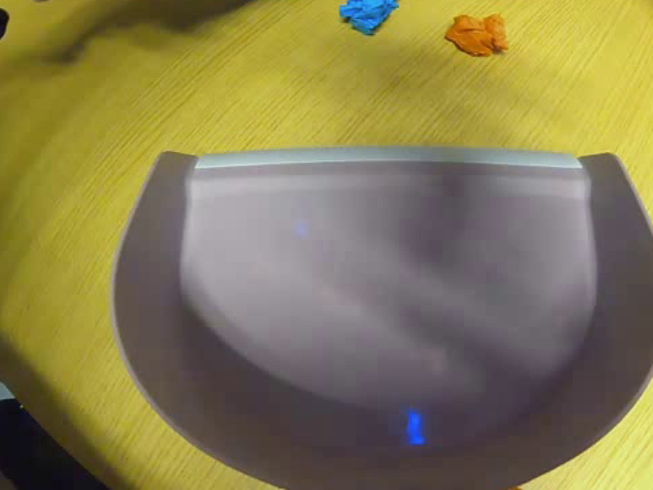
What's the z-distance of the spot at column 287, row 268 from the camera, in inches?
7.1
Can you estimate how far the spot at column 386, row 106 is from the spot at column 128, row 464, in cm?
26.3
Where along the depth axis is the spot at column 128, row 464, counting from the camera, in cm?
19.2
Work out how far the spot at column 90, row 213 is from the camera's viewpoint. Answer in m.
0.233
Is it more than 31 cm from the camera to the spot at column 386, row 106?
nope
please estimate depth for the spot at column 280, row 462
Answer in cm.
12.6
